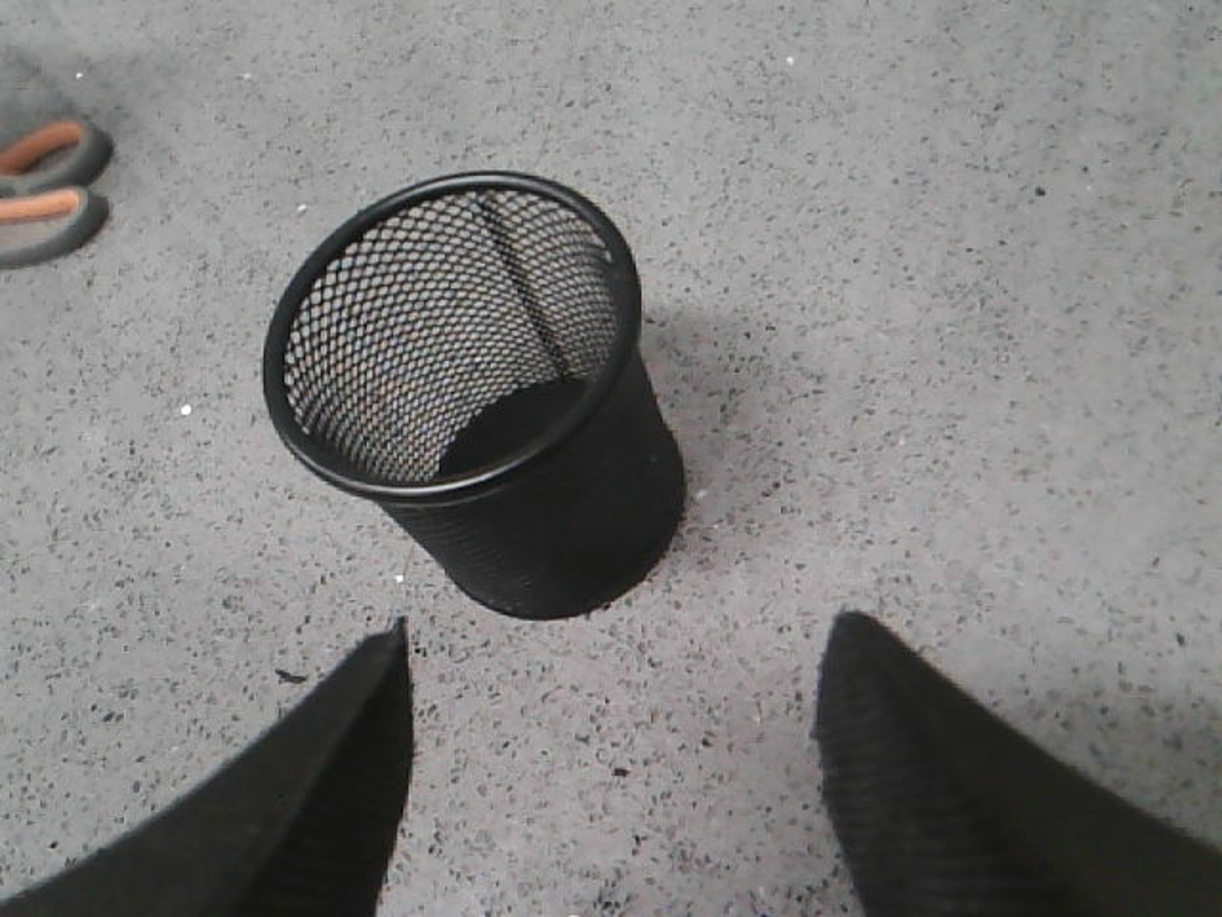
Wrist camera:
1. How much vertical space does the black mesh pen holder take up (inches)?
3.7
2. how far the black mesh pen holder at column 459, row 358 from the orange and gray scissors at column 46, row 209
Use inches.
9.3
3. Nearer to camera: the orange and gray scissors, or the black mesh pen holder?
black mesh pen holder
